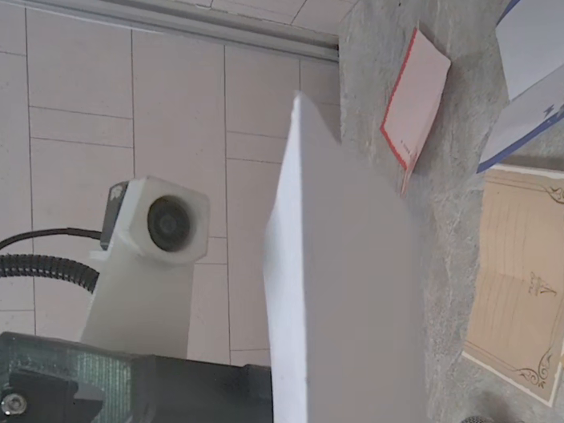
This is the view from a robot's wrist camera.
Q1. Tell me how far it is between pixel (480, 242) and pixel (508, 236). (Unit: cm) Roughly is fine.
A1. My estimate is 4 centimetres.

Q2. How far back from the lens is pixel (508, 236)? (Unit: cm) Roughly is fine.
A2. 50 centimetres from the camera.

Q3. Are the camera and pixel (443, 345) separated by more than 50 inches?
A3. no

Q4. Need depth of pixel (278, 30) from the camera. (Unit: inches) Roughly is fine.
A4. Looks like 34 inches.

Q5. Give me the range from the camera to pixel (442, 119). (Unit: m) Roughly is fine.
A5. Pixel (442, 119) sits about 0.63 metres away.

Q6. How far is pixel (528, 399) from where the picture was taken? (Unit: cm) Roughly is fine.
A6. 47 centimetres.

